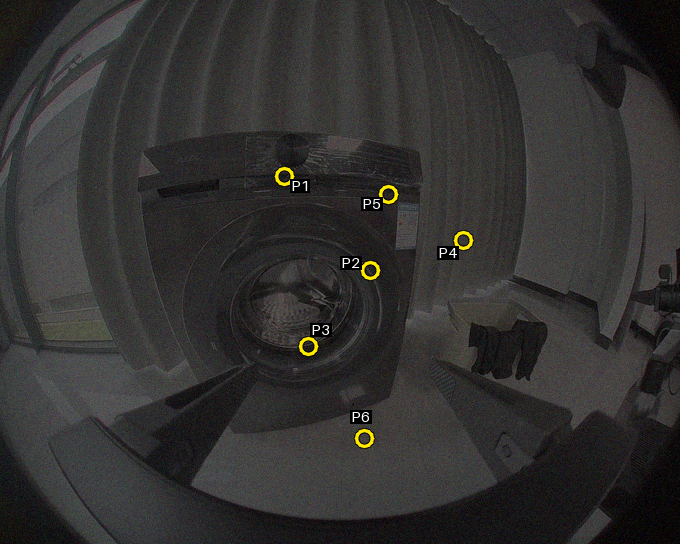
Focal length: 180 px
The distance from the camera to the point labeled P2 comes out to thirty-eight centimetres.
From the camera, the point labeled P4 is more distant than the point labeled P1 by ninety-one centimetres.
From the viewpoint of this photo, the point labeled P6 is forty-nine centimetres away.
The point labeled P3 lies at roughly fifty centimetres from the camera.
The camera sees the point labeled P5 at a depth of thirty-seven centimetres.
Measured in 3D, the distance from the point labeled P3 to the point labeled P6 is thirty-nine centimetres.
